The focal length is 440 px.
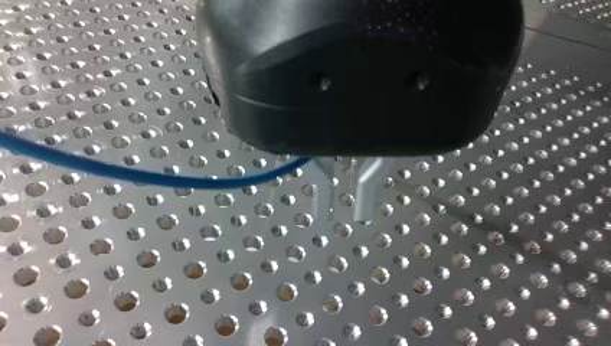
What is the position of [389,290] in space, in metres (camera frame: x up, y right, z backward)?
(-0.046, 0.035, -0.196)

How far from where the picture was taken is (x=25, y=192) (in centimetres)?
19.5

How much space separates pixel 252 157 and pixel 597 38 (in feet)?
1.259

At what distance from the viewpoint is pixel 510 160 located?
0.894 feet

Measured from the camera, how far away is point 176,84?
26.2cm

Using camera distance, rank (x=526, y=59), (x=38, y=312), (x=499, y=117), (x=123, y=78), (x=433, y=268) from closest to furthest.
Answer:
1. (x=38, y=312)
2. (x=433, y=268)
3. (x=123, y=78)
4. (x=499, y=117)
5. (x=526, y=59)

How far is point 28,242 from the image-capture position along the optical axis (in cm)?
18.0

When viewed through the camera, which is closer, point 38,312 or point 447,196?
point 38,312

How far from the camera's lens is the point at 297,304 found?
183mm

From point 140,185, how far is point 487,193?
0.611 feet

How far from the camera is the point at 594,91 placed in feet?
1.149

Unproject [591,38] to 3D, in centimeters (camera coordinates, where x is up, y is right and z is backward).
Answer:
(14.2, 27.0, -42.0)

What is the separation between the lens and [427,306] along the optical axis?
0.194 meters

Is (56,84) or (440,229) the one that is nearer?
(440,229)

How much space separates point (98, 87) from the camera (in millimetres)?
249

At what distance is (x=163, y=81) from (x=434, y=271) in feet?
0.612

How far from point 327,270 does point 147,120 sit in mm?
128

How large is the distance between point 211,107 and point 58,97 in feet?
0.265

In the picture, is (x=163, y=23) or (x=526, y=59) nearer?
(x=163, y=23)

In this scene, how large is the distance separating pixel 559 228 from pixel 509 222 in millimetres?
33

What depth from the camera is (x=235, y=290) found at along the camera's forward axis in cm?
18.3

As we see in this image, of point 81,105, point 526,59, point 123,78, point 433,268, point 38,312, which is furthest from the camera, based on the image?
point 526,59

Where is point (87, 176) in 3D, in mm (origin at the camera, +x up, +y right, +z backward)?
(5, -105, -206)
